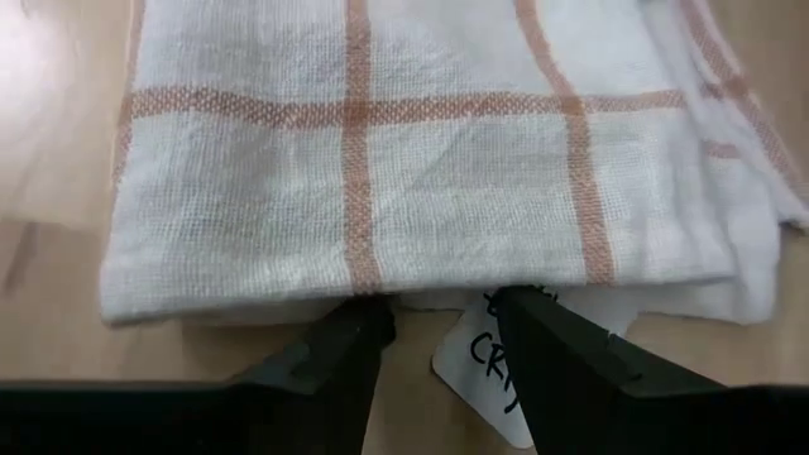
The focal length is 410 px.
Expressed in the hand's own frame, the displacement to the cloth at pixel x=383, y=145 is 1.6 cm to the left, 4.1 cm up and 0.5 cm forward.
